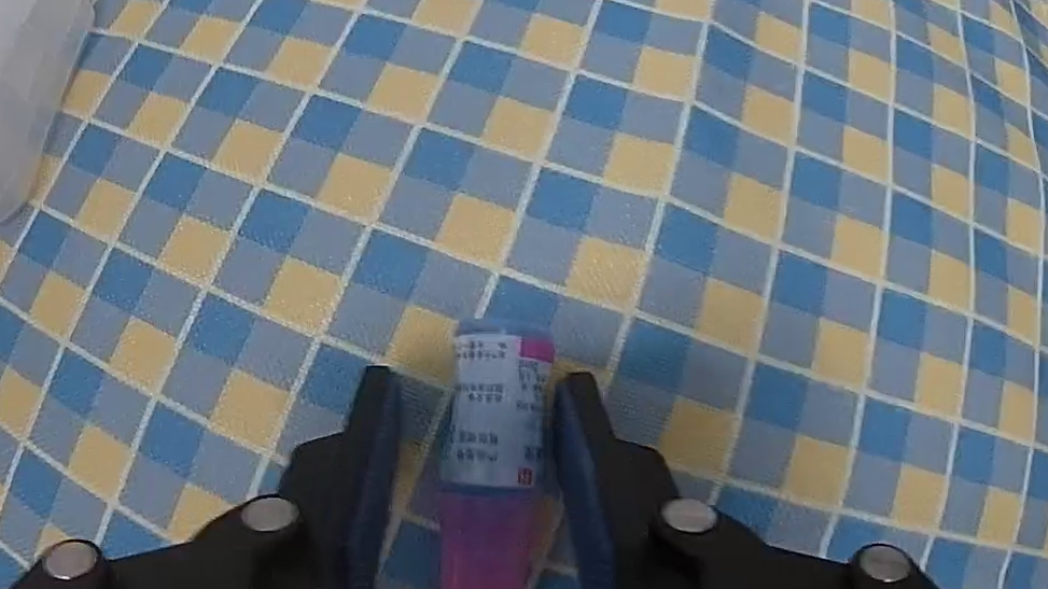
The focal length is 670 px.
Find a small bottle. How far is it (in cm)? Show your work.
Location: (492, 461)
Edges: (440, 471), (541, 480)
Apparent size = √((541 − 440)² + (480 − 471)²) = 101 px
Actual size ≈ 1.8 cm
Distance from the camera = focal length × actual size ÷ apparent size = 670 × 1.8 ÷ 101 = 11.9 cm
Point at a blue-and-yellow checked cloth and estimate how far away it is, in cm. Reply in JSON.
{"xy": [425, 53], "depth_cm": 16.4}
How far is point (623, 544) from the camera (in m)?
0.08
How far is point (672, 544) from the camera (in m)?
0.07
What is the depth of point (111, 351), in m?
0.14
